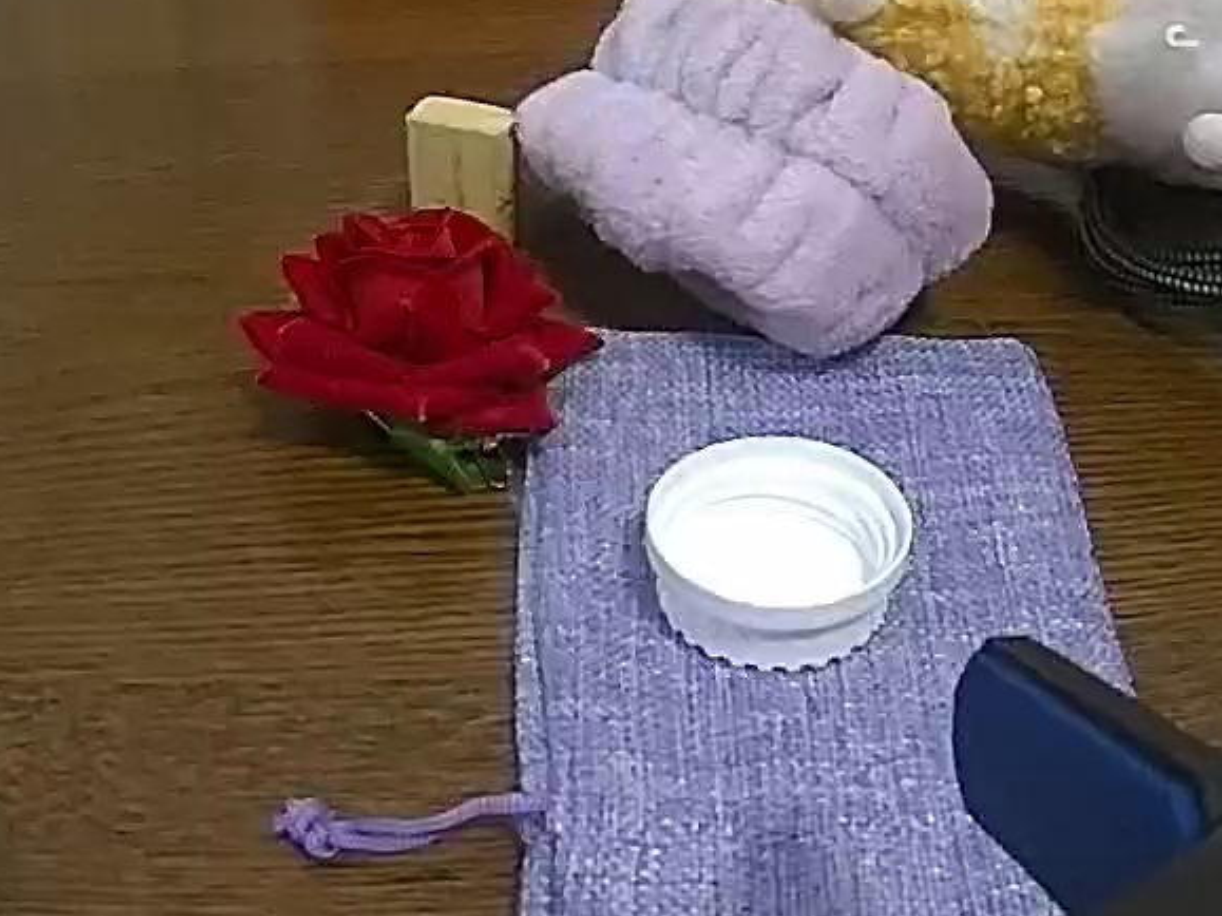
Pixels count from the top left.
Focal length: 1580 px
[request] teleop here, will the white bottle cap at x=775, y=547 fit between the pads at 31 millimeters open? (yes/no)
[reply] no
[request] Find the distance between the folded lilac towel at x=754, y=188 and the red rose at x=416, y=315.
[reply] Roughly 65 millimeters in a straight line.
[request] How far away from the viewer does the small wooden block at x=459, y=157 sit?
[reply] Estimated at 330 millimeters.
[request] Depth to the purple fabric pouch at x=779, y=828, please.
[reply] Around 202 millimeters.
